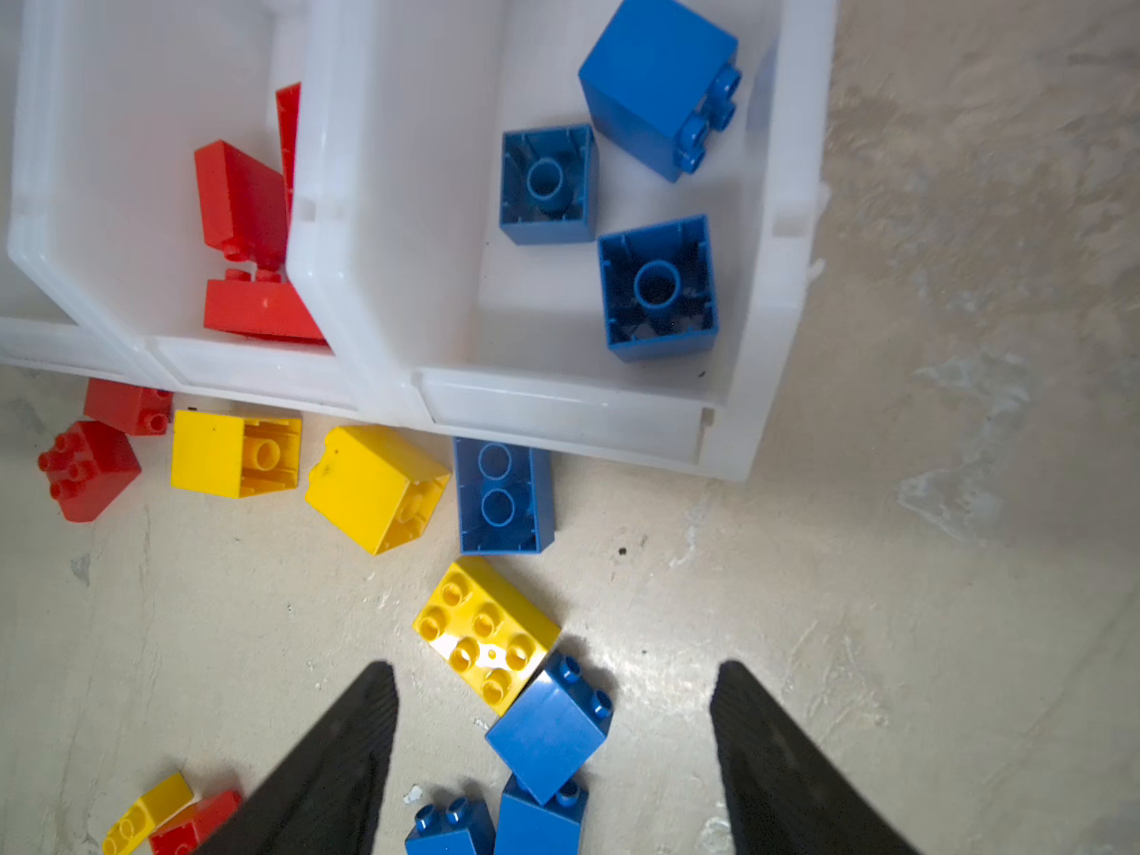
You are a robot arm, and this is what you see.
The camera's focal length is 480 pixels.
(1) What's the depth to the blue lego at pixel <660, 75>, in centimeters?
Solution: 15.0 centimeters
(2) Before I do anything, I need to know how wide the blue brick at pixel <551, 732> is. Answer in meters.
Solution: 0.042 meters
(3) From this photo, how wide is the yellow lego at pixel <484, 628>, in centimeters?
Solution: 4.7 centimeters
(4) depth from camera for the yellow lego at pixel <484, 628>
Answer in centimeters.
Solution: 18.3 centimeters
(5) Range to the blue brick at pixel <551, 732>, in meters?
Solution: 0.179 meters
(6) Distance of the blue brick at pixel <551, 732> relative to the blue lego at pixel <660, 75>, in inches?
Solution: 8.4 inches
